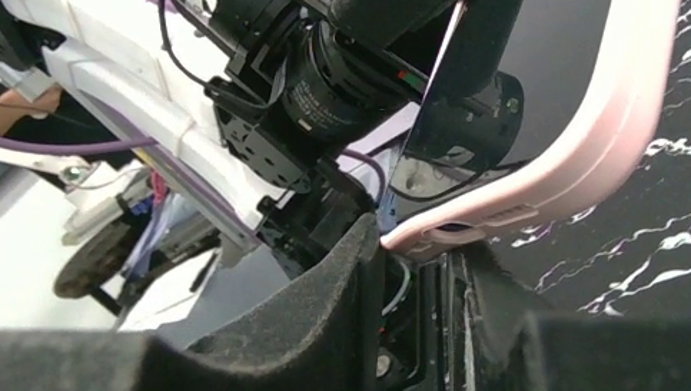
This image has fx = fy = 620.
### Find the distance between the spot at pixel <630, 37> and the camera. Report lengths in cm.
Approximately 7.8 centimetres

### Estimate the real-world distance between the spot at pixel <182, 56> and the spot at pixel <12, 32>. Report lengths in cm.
Approximately 15.4 centimetres

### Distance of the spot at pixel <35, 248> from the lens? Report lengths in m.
Approximately 2.312 metres

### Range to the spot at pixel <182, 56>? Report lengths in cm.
Approximately 36.7 centimetres

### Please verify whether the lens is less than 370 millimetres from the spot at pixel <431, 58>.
Yes

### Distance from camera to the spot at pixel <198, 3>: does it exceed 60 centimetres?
No

